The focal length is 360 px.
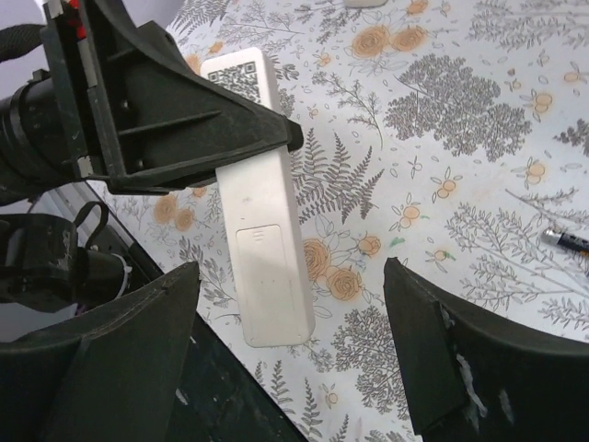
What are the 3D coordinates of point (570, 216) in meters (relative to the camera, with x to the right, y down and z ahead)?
(0.190, -0.006, 0.246)

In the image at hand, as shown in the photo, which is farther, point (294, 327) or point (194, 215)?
point (194, 215)

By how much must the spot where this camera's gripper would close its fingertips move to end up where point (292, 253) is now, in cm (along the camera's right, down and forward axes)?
(0.0, -0.5, 2.7)

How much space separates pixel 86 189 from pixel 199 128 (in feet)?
1.525

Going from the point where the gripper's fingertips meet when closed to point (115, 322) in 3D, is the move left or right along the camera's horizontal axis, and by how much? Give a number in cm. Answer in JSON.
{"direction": "left", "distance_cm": 4.1}

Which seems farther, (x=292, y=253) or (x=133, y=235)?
(x=133, y=235)

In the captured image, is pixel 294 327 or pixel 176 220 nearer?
pixel 294 327

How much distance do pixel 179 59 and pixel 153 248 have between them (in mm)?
273

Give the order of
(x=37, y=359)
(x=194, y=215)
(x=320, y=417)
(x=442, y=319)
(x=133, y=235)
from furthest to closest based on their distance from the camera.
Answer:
(x=133, y=235) → (x=194, y=215) → (x=320, y=417) → (x=442, y=319) → (x=37, y=359)

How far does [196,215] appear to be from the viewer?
417mm

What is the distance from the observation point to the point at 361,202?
32.4cm

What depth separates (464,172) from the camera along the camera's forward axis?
289 millimetres

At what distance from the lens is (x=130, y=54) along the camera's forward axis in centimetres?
17.0

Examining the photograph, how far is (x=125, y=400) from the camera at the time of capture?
85 mm

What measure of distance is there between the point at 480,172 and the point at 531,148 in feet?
0.126

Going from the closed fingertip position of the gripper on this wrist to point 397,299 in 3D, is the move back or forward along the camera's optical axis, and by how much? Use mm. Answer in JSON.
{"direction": "back", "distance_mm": 18}

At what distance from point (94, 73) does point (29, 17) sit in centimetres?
46.6

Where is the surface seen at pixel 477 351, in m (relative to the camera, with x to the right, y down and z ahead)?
(0.038, 0.026, 0.075)

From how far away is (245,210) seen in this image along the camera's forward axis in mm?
180

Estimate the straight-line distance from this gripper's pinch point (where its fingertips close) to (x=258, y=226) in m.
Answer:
0.039

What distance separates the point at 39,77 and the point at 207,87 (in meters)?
0.107

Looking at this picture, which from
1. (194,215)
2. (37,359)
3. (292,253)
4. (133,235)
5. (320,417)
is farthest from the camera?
(133,235)

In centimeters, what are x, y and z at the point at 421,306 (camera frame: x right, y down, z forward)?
(3.7, 2.4, 10.6)

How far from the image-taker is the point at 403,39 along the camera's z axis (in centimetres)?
35.8

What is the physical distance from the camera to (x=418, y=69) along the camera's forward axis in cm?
33.9

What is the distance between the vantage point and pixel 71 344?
0.068 metres

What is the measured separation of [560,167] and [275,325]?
9.25 inches
